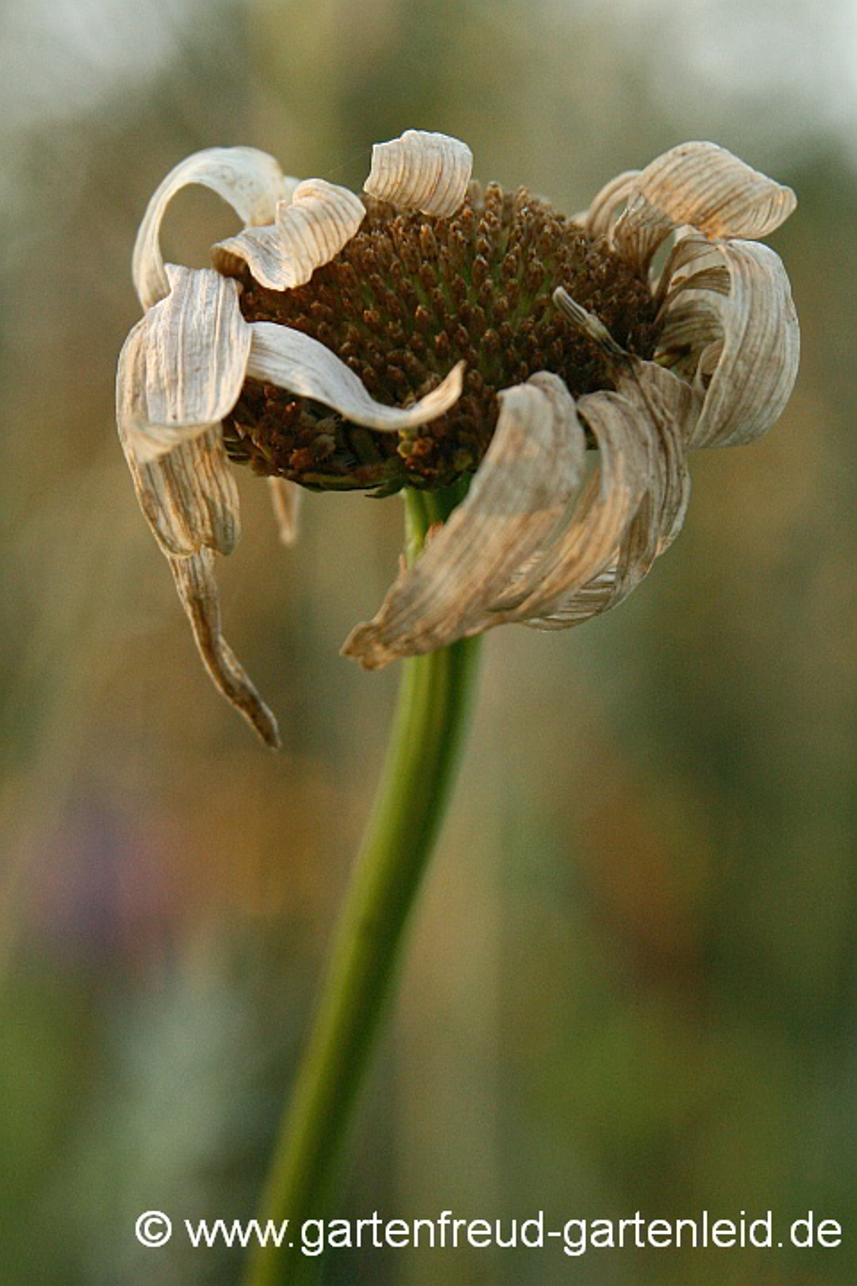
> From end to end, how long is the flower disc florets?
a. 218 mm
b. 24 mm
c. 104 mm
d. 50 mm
b
